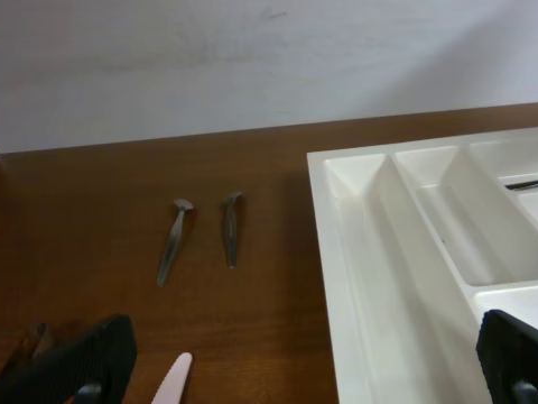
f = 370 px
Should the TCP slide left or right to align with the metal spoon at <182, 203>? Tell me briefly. The answer is left.
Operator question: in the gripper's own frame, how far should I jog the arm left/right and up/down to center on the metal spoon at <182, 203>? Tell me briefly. You'd move 6 inches to the left and 5 inches down.
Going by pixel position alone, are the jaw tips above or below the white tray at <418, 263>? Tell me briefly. The jaw tips appear below the white tray at <418, 263> in the image.
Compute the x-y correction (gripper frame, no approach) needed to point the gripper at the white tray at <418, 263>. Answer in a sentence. It's 4 inches to the right and 5 inches down in the gripper's frame.
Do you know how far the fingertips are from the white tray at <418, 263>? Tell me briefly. 10 inches away.
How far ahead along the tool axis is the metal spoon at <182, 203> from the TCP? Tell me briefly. The metal spoon at <182, 203>: 13 inches.
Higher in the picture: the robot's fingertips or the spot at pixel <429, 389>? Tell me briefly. The robot's fingertips are higher in the picture.
